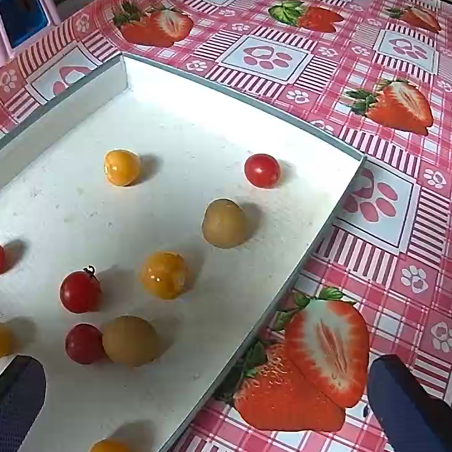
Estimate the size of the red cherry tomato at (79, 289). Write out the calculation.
Real size ≈ 2.1 cm
Endpoints: (73, 272), (87, 311)
Size in pixels = √((87 − 73)² + (311 − 272)²) = 41 px
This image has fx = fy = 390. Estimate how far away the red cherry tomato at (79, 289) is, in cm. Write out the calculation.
Distance from the camera = focal length × real size ÷ size in pixels = 390 × 2.1 ÷ 41 = 20.0 cm
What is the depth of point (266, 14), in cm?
37.9
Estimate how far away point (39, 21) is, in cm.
118.6
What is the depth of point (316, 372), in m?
0.186
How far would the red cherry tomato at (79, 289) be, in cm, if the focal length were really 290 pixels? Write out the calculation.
Distance from the camera = focal length × real size ÷ size in pixels = 290 × 2.1 ÷ 41 = 14.9 cm
